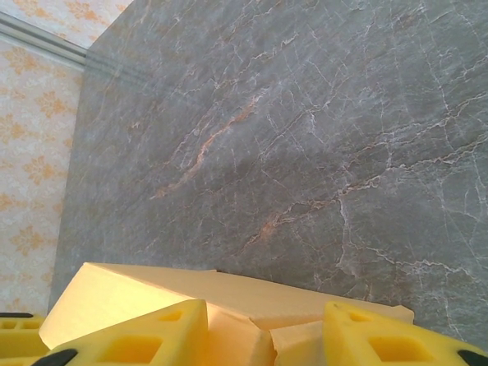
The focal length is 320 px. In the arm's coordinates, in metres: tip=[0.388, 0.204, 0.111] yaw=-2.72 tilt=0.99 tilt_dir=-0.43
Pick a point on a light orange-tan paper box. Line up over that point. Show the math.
Light orange-tan paper box: at (265, 347)
Spot straight below the gripper: (267, 315)
Offset right in the image ≈ 0.005 m
Offset up in the image ≈ -0.007 m
Image right, in the arm's axes = (cos(yaw), sin(yaw)) = (cos(-2.72), sin(-2.72)) = (-0.912, -0.409)
Image up, in the arm's axes = (-sin(yaw), cos(yaw)) = (0.409, -0.912)
Move = offset right × image right + offset up × image up = 0.005 × (-0.912, -0.409) + (-0.007) × (0.409, -0.912) = (-0.007, 0.004) m
New position = tip + move = (0.388, 0.204) + (-0.007, 0.004) = (0.381, 0.208) m
Distance to move = √((-0.007)² + 0.004²) = 0.008 m
Already lined up (within 0.02 m)? 0.008 < 0.02, so yes
